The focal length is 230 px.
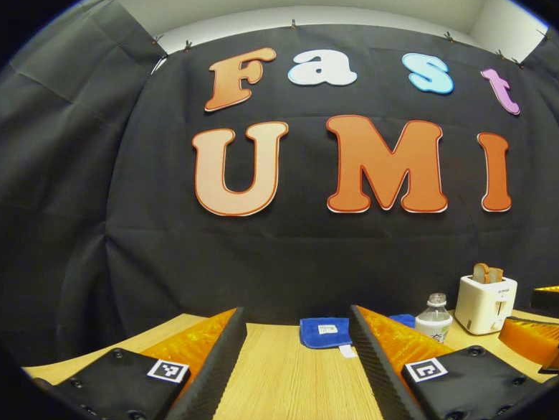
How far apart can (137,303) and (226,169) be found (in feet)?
2.051

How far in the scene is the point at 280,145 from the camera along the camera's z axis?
0.644 meters

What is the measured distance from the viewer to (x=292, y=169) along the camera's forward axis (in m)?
0.641

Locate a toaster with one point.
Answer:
(484, 301)

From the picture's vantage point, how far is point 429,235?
547 millimetres

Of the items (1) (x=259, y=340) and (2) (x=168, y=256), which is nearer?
(1) (x=259, y=340)

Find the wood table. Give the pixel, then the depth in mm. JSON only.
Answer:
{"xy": [280, 380], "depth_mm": 348}

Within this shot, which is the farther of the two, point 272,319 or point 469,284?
point 272,319

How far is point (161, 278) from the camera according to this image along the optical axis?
678mm

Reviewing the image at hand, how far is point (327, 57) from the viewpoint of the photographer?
63.6cm

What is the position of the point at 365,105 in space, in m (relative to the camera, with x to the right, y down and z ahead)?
(0.267, -0.377, 0.621)

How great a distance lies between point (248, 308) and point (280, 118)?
67.7 cm

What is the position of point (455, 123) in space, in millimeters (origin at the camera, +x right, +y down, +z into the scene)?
(573, -330, 540)

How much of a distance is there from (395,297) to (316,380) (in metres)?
0.372

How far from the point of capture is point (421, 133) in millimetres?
571

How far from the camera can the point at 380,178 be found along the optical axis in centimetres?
59.9

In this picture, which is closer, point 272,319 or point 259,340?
point 259,340

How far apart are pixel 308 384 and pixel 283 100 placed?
0.859 metres

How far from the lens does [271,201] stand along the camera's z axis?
0.649 m
